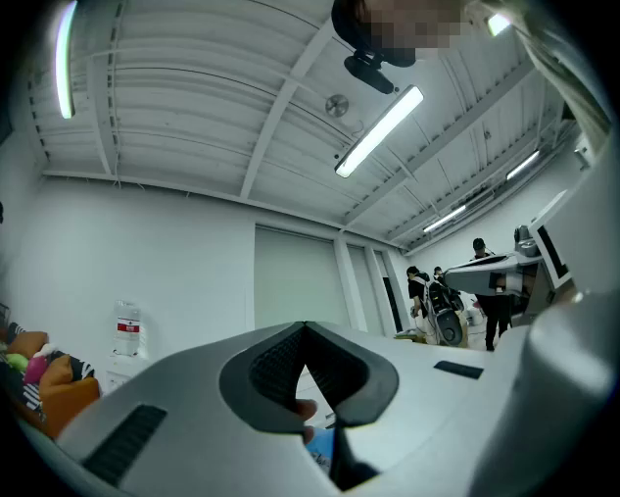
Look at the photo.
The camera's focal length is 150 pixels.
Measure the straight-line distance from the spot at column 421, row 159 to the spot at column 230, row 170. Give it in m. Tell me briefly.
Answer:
The distance is about 2.32 m.
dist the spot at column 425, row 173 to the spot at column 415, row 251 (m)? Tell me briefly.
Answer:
Close to 2.72 m.
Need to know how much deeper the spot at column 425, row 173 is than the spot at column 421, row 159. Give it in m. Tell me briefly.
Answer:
0.27 m more distance.
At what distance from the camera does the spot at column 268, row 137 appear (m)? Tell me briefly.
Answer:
1.09 m.
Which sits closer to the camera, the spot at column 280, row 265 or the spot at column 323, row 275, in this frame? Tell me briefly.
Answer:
The spot at column 280, row 265 is nearer the lens.
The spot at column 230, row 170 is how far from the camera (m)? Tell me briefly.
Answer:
Maybe 1.37 m.
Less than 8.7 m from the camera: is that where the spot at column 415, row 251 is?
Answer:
yes
